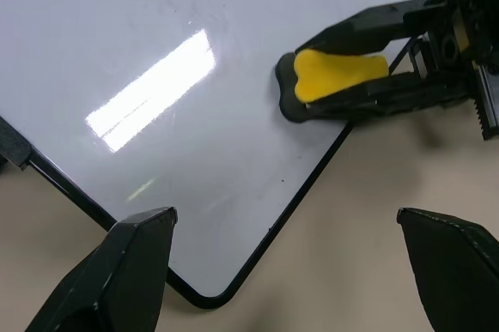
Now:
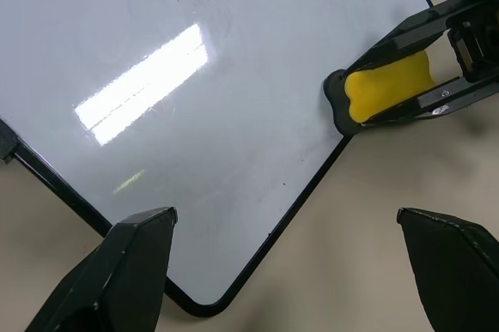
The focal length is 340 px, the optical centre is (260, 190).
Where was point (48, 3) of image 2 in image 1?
[56, 22]
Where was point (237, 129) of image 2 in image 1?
[235, 130]
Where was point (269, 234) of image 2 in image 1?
[269, 229]
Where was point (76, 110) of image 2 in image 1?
[86, 119]
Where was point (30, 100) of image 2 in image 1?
[42, 112]
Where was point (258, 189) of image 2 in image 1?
[257, 187]
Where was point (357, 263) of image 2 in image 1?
[355, 255]
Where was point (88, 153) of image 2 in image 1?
[96, 158]
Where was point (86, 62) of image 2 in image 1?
[92, 74]
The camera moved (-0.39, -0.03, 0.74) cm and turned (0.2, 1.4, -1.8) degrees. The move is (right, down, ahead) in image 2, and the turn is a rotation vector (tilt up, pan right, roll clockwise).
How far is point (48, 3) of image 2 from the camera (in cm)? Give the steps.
Same point in image 1: (56, 22)
Lens distortion: small
Without the rotation = (56, 22) rotated by (-0.2, -1.4, 1.8) degrees = (50, 14)
Disparity in y = 14 - 3 = 11 px
Pixels from centre = 14 - 190 = -176 px
Depth = (focal length * move down - pixels from centre * move ahead) / disparity = (340 * (-0.03) - (-176) * 0.74) / 11 = (-10.2 - (-130.24)) / 11 = 120.04 / 11 = 10.9 cm
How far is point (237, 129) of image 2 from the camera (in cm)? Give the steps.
Same point in image 1: (235, 130)
Lens distortion: small
Without the rotation = (235, 130) rotated by (-0.2, -1.4, 1.8) degrees = (229, 130)
Disparity in x = 229 - 237 = -8 px, too small to triangulate
Depth by eye ~ 13.4 cm
